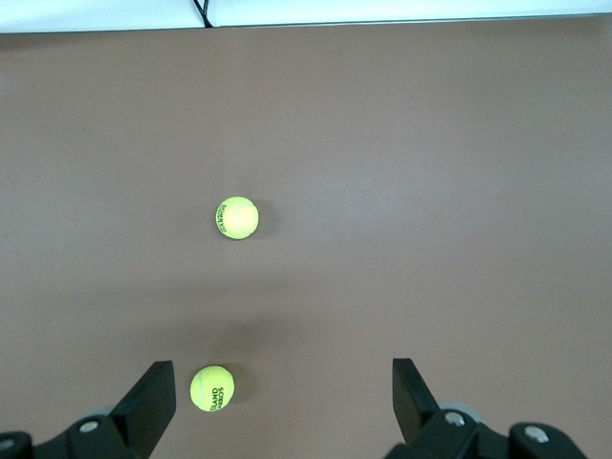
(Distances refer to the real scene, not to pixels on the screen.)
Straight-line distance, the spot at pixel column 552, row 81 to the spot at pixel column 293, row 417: 0.73 meters.
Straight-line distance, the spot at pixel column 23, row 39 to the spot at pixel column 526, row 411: 1.06 meters.
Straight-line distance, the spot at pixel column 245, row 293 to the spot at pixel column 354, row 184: 0.26 meters.
